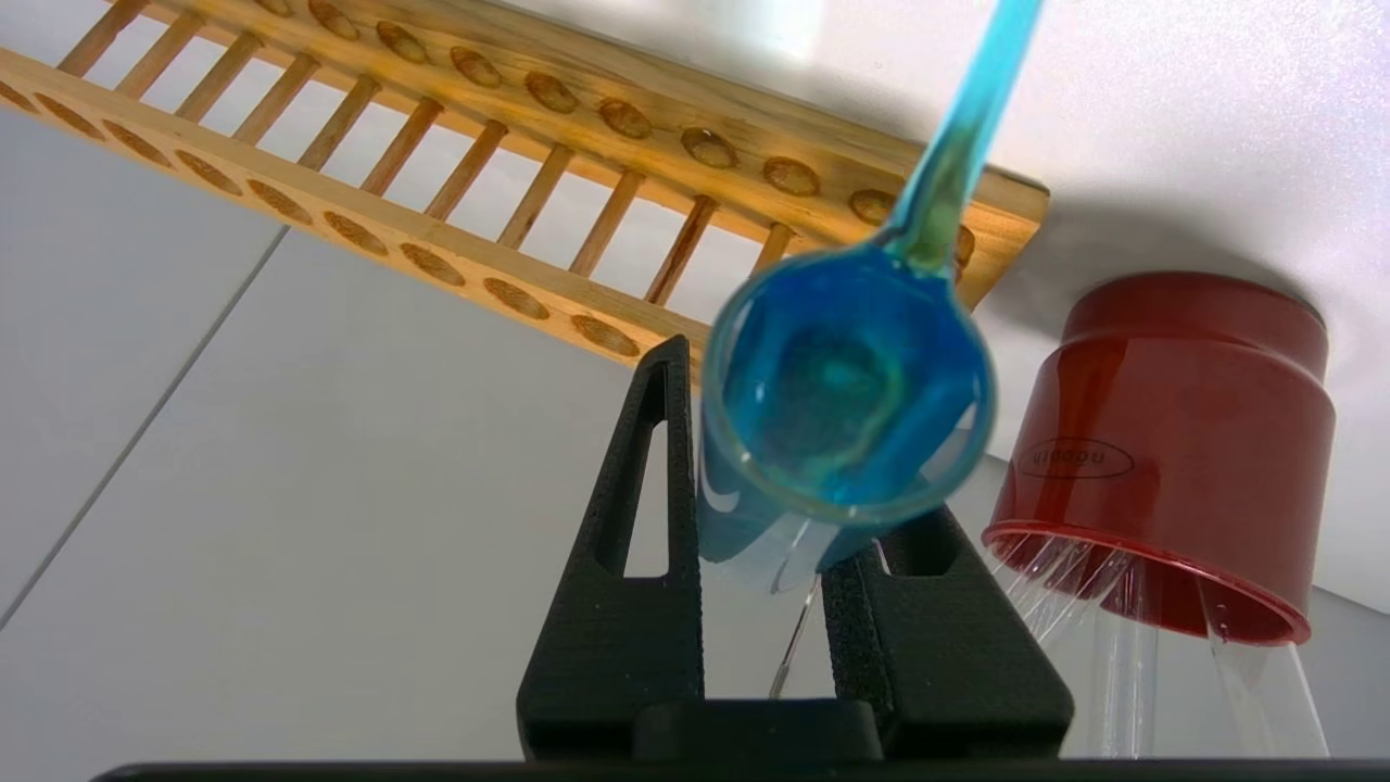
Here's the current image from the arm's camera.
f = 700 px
longest extent of the dark red cup: 11.5 cm
the dark red cup range from camera: 18.4 cm
